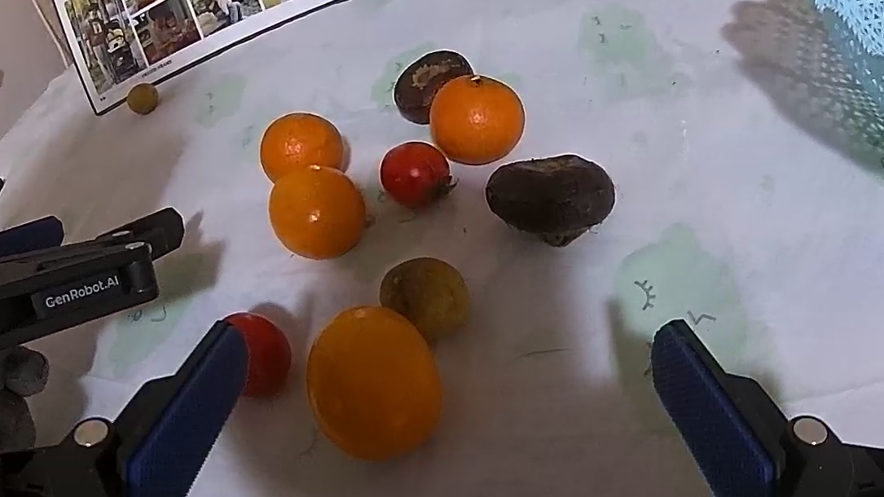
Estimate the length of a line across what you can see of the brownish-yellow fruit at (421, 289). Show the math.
Physical size ≈ 2.9 cm
Endpoints: (393, 267), (466, 324)
Size in pixels = sqrt((466 - 393)^2 + (324 - 267)^2) = 93 px
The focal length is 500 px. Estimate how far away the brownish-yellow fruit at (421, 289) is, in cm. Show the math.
Distance from the camera = focal length * physical size / size in pixels = 500 * 2.9 / 93 = 15.6 cm
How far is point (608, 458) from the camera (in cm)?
11.5
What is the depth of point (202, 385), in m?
0.09
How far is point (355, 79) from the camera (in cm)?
30.2
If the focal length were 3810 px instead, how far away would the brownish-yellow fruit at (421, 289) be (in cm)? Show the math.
Distance from the camera = focal length * physical size / size in pixels = 3810 * 2.9 / 93 = 118.8 cm
